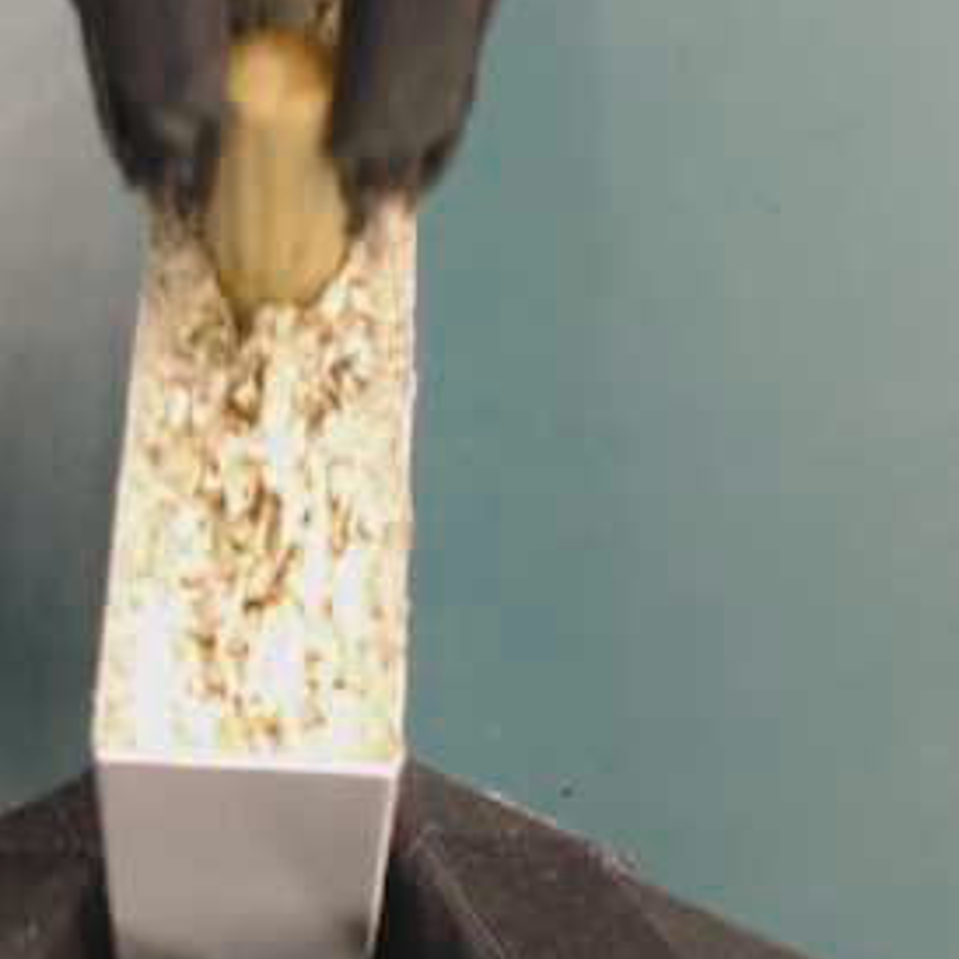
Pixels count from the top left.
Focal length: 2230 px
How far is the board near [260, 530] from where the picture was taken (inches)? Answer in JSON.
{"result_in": 4.7}
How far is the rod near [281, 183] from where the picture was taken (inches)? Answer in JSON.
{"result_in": 4.6}
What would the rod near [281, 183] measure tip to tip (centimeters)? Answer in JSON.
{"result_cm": 1.4}
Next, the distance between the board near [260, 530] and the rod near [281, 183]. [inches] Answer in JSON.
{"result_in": 0.7}
